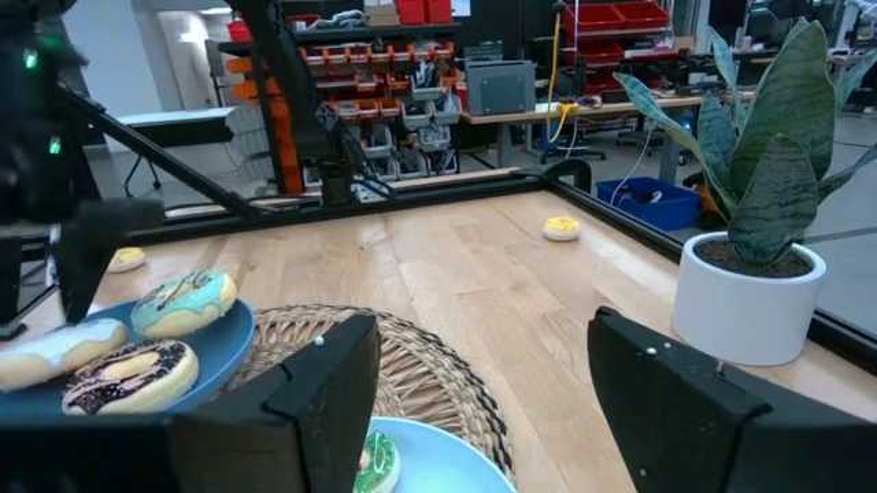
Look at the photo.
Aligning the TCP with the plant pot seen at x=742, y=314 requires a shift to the right.
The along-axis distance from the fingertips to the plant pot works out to 195 millimeters.
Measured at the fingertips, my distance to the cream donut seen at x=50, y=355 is 363 millimeters.
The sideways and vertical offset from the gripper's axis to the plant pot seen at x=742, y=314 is 212 millimeters to the right and 104 millimeters down.
